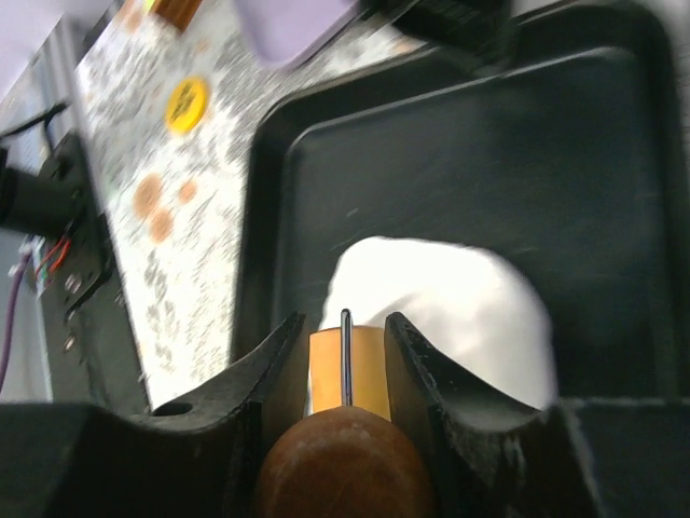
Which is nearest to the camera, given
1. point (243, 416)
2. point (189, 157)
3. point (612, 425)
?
point (612, 425)

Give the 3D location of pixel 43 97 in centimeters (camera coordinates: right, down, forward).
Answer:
(-37.9, -20.3, 58.7)

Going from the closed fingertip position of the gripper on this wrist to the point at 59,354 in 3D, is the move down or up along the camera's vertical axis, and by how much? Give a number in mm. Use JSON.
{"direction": "down", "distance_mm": 69}

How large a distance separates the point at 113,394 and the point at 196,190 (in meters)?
0.180

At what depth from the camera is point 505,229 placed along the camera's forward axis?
234 millimetres

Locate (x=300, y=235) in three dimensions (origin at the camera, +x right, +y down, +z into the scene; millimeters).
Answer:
(-29, -15, 308)

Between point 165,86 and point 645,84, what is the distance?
389 millimetres

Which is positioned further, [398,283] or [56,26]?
[56,26]

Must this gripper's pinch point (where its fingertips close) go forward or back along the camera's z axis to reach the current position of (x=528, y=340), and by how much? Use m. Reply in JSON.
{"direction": "forward", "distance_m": 0.056}

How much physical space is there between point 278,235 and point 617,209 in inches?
7.84

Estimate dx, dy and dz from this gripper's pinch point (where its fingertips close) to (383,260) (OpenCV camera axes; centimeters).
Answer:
(2.1, -1.9, 11.5)

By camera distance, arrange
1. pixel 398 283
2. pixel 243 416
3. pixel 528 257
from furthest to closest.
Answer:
pixel 398 283
pixel 528 257
pixel 243 416

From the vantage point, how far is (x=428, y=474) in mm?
60

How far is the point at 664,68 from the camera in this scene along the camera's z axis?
19.2cm

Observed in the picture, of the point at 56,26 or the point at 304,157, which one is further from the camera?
the point at 56,26

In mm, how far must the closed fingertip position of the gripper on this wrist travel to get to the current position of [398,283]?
110

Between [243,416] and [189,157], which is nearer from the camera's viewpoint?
[243,416]

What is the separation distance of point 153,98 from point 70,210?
135 millimetres

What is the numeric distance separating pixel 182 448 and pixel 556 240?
21.1cm

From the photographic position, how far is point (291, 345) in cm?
11.1

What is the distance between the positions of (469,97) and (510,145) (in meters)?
0.040

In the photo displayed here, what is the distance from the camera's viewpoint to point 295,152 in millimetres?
326

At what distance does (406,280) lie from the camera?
0.828ft

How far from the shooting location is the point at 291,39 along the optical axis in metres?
0.348

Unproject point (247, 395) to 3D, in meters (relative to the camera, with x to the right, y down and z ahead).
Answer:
(-0.017, 0.024, 0.082)

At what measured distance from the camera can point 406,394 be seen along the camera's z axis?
8.7 centimetres

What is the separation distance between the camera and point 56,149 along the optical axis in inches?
20.20
